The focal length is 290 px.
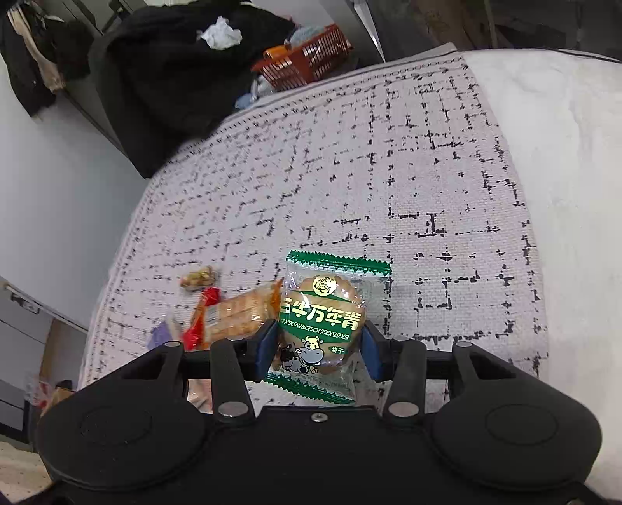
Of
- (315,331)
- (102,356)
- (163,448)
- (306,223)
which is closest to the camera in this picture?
(163,448)

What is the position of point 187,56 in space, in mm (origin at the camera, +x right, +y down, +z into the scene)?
(-267, -404, 441)

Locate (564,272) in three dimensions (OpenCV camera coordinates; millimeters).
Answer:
(172, 12, 149)

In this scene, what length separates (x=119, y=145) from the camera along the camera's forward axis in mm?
1214

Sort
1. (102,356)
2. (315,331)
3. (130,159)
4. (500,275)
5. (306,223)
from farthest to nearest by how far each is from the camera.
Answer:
(130,159) > (102,356) > (306,223) > (500,275) > (315,331)

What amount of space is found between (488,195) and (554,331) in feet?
0.385

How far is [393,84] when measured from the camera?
322mm

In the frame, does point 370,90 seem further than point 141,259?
No

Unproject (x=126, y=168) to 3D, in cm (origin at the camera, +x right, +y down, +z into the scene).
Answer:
(-106.1, -47.8, 129.2)

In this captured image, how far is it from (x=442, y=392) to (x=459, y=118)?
254 millimetres

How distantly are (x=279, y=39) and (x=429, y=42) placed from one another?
0.362m

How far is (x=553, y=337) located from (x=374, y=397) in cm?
12.6

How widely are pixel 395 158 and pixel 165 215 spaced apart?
0.377 metres

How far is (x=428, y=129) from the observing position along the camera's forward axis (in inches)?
10.25

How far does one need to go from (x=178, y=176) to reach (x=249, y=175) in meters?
0.204

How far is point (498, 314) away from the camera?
0.161 meters

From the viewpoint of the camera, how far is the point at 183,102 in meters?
0.461

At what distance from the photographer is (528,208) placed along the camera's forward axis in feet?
0.592

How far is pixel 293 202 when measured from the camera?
30.1 centimetres

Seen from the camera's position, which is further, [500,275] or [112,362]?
[112,362]

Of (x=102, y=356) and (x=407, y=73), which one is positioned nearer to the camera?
(x=407, y=73)

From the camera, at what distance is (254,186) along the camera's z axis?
35.3 cm

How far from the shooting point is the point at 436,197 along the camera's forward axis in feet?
0.729
